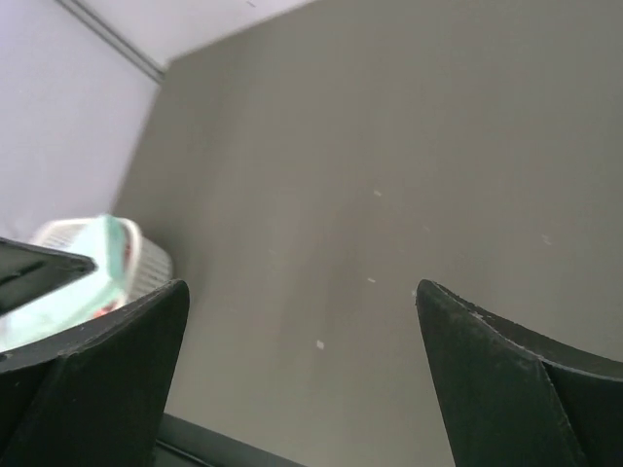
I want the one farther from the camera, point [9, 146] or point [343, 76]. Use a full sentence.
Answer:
In this photo, of point [9, 146] and point [343, 76], the more distant one is point [9, 146].
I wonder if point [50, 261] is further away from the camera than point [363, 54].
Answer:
No
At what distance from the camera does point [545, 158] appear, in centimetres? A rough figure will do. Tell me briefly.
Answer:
The image puts point [545, 158] at a depth of 37 cm.
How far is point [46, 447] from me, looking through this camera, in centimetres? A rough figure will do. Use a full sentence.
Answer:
The distance between the camera and point [46, 447] comes out to 7 cm.
